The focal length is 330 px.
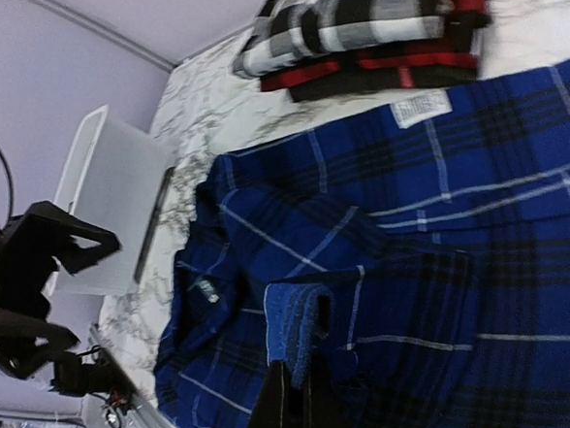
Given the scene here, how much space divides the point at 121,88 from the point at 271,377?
2.883 feet

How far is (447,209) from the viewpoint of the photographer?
24.7 cm

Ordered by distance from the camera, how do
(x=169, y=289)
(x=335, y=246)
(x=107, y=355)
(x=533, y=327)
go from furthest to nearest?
1. (x=107, y=355)
2. (x=169, y=289)
3. (x=335, y=246)
4. (x=533, y=327)

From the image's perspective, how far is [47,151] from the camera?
64.0cm

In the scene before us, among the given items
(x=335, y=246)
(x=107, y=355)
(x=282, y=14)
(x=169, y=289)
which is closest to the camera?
(x=335, y=246)

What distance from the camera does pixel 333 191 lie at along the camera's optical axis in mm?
333

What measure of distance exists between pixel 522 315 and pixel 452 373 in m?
0.064

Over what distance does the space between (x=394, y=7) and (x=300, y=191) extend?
211 mm

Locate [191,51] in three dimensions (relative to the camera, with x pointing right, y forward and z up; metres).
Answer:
(-0.239, 0.761, 0.411)

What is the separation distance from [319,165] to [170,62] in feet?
2.269

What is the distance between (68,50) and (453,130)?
2.791 feet

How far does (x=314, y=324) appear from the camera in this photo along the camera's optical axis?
0.286ft

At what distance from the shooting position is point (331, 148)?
0.340 metres

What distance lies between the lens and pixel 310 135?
0.353m

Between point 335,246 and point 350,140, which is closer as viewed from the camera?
point 335,246

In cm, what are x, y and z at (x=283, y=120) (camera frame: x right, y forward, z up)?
(-0.2, 42.5, 12.1)

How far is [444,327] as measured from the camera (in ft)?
0.642

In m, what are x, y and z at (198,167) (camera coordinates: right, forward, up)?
(-0.146, 0.545, 0.078)

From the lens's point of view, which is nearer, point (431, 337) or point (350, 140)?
point (431, 337)

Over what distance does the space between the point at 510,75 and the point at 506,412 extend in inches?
10.37

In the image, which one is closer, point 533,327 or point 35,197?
point 533,327

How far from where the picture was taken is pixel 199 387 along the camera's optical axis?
35.3 cm

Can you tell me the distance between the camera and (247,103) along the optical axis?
0.496 metres
